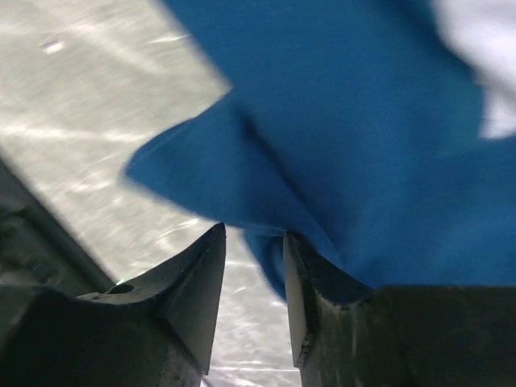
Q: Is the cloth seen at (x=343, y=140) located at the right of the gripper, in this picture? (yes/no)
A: yes
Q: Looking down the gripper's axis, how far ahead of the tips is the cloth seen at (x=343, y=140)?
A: 3.1 centimetres
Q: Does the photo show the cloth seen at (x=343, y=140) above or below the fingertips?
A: above
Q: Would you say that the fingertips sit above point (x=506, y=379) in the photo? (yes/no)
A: yes
